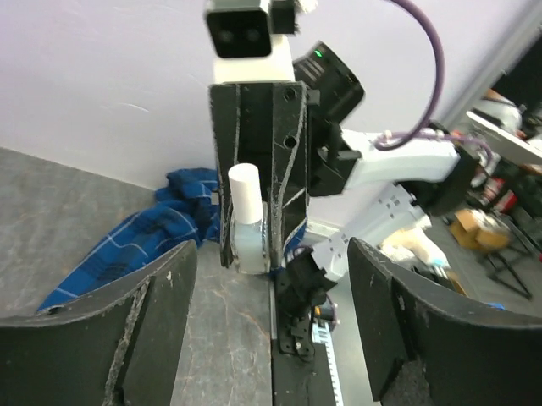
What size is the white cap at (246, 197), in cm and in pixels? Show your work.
Physical size ≈ 3.3 cm
Opposite edges: (242, 163), (249, 223)
Apparent size = √((249 - 242)² + (223 - 163)²) = 60 px
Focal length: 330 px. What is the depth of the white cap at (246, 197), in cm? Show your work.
Depth = focal length × physical size / apparent size = 330 × 3.3 / 60 = 18.1 cm
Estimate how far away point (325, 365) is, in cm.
61.4
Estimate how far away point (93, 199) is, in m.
0.688
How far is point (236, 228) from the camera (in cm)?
18.2
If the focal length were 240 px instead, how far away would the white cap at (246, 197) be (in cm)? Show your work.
Depth = focal length × physical size / apparent size = 240 × 3.3 / 60 = 13.2 cm
